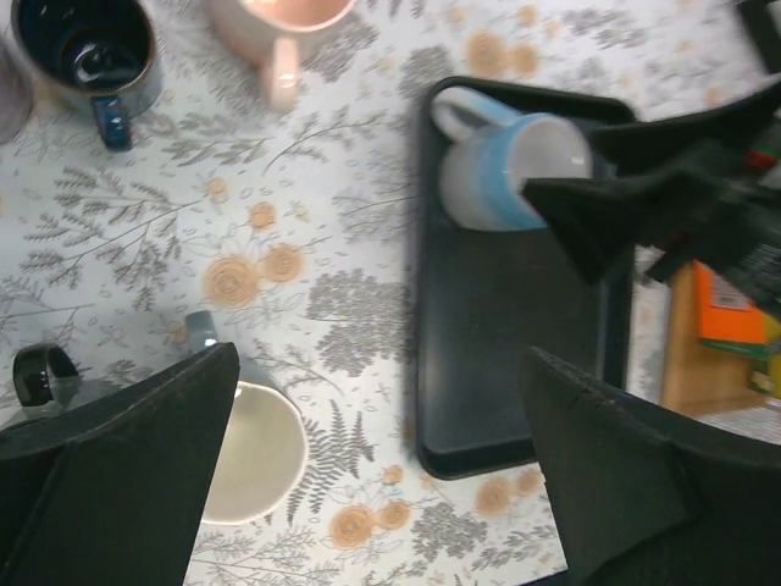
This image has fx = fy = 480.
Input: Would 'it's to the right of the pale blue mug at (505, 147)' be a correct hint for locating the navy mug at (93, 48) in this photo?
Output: no
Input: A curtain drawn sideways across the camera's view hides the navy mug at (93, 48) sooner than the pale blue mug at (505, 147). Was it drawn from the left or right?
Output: left
